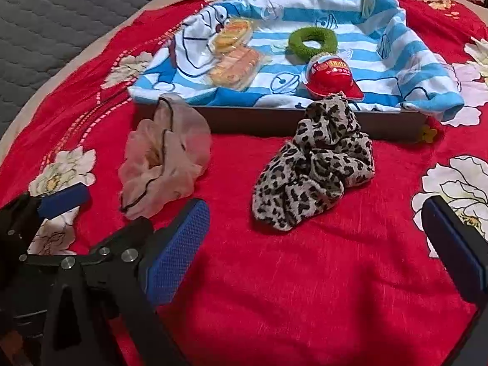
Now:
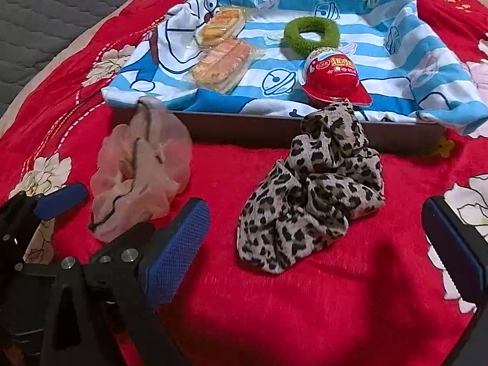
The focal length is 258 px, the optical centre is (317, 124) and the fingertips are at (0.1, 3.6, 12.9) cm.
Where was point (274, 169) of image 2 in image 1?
[284, 146]
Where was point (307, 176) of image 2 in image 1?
[310, 150]
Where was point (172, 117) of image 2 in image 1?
[193, 111]
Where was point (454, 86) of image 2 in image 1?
[433, 81]
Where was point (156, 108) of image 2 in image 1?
[177, 104]
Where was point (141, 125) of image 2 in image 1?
[164, 119]
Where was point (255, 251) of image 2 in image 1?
[268, 210]
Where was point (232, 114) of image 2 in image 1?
[247, 107]
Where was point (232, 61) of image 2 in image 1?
[244, 65]
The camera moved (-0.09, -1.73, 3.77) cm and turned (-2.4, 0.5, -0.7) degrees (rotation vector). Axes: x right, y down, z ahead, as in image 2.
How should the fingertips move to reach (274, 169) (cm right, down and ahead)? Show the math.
Match in image 1: (284, 146)
Lens distortion: small
Corrected for the turn = (284, 146) rotated by (2.4, -0.5, 0.7) degrees = (282, 135)
Parallax in y = 135 - 169 = -34 px
Pixels from centre = 135 - 124 = 11 px
Depth = (focal length * move down - pixels from centre * move ahead) / parallax = (258 * (-1.73) - 11 * 3.77) / (-34) = (-446.34 - 41.47) / (-34) = -487.81 / (-34) = 14.3 cm
Right of the camera = (x - centre x) * depth / focal length = (274 - 317) * 14.3 / 258 = -2.4 cm
Down from the camera = (y - centre y) * depth / focal length = (169 - 124) * 14.3 / 258 = 2.5 cm
Offset = (right, down, depth) - fingertips = (-2.4, 2.5, 14.3) - (0.1, 3.6, 12.9) = (-2.5, -1.1, 1.4) cm
Between the fingers? no
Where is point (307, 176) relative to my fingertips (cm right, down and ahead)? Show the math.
Match in image 1: (310, 150)
Lens distortion: small
Corrected for the turn = (310, 150) rotated by (2.4, -0.5, 0.7) degrees = (308, 139)
Parallax in y = 139 - 176 = -37 px
Pixels from centre = 139 - 124 = 15 px
Depth = (focal length * move down - pixels from centre * move ahead) / parallax = (258 * (-1.73) - 15 * 3.77) / (-37) = (-446.34 - 56.55) / (-37) = -502.89 / (-37) = 13.6 cm
Right of the camera = (x - centre x) * depth / focal length = (307 - 317) * 13.6 / 258 = -0.5 cm
Down from the camera = (y - centre y) * depth / focal length = (176 - 124) * 13.6 / 258 = 2.7 cm
Offset = (right, down, depth) - fingertips = (-0.5, 2.7, 13.6) - (0.1, 3.6, 12.9) = (-0.6, -0.9, 0.7) cm
Between the fingers? maybe
